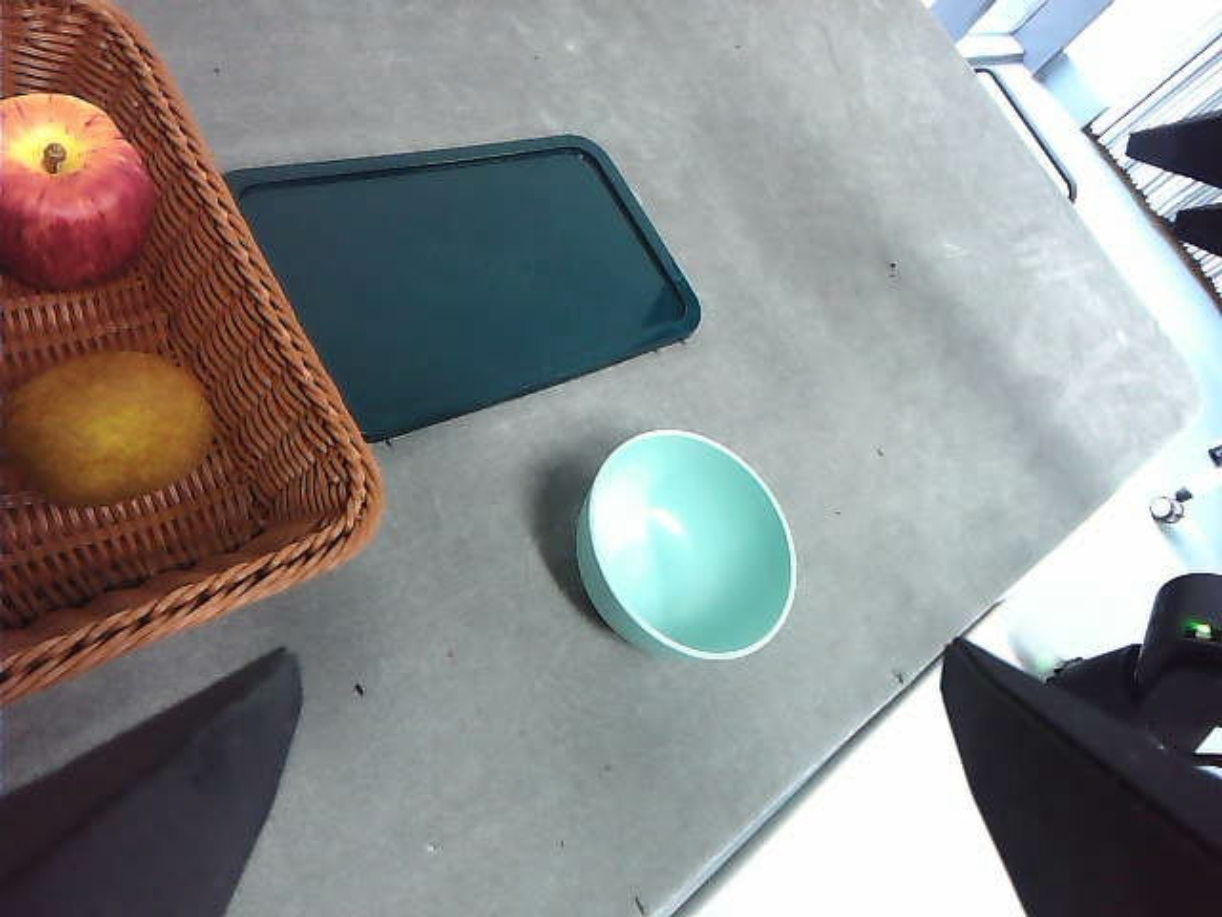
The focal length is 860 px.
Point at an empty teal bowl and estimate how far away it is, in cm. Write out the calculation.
Position in the image: (688, 545)
Opposite edges: (577, 530), (795, 559)
Apparent size = √((795 - 577)² + (559 - 530)²) = 220 px
True size ≈ 11.7 cm
Depth = focal length · true size / apparent size = 860 · 11.7 / 220 = 45.7 cm
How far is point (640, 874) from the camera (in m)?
0.394
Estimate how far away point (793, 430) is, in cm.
57.4
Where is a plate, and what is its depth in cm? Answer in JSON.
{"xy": [449, 268], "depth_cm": 49.4}
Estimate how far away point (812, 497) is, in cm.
55.6
